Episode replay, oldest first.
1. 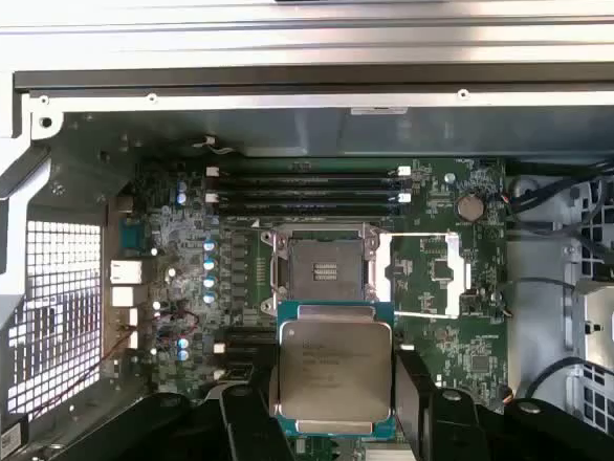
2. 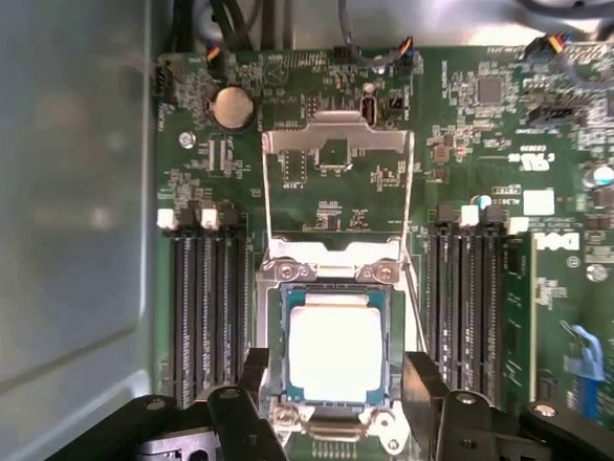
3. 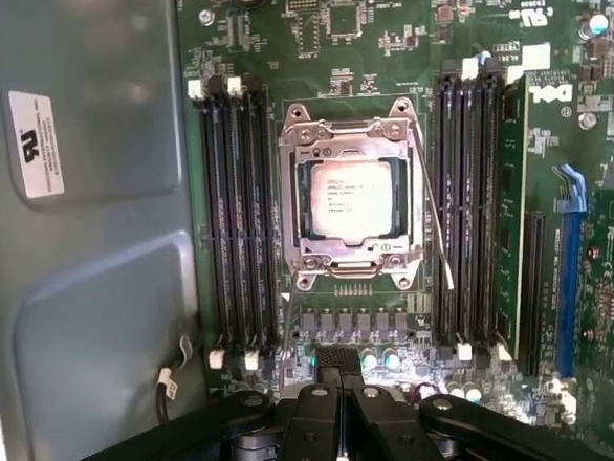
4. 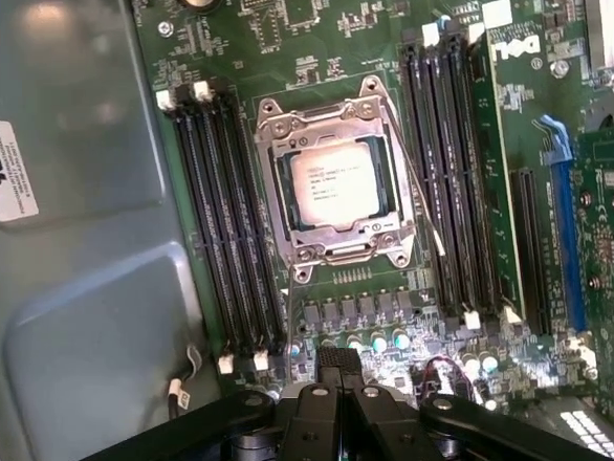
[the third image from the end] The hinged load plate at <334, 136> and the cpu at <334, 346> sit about 9.8 centimetres from each other.
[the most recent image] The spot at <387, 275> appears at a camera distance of 23.0 centimetres.
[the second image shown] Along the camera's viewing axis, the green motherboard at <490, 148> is 19.5 centimetres out.
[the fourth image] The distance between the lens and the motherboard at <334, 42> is 21.5 centimetres.
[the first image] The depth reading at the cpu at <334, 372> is 16.0 centimetres.
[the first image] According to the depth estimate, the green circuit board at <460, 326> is 32.5 centimetres from the camera.
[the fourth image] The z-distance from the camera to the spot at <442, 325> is 23.2 centimetres.
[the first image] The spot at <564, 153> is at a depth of 31.9 centimetres.
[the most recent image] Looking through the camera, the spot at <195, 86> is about 20.6 centimetres away.
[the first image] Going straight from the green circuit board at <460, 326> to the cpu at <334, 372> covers 20.0 centimetres.
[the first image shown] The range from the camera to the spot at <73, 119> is 21.4 centimetres.
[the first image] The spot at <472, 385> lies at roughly 32.4 centimetres from the camera.
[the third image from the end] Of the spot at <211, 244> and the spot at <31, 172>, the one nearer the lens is the spot at <31, 172>.
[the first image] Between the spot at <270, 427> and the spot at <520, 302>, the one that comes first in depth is the spot at <270, 427>.
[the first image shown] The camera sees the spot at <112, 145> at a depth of 25.7 centimetres.
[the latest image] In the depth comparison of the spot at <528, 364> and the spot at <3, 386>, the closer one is the spot at <3, 386>.
